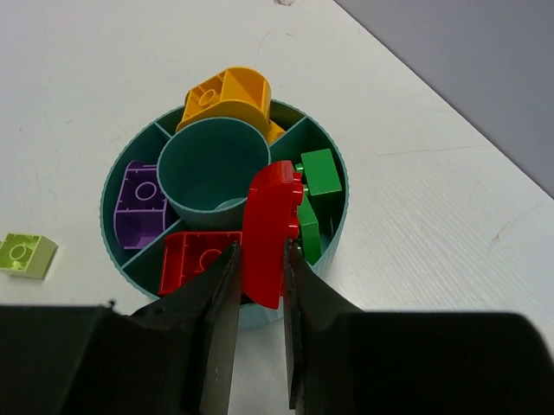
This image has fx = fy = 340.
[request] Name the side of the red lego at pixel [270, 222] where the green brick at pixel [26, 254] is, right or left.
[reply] left
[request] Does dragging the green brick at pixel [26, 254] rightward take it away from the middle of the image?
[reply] no
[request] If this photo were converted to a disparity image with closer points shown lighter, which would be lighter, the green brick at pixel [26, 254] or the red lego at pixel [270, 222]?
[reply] the red lego
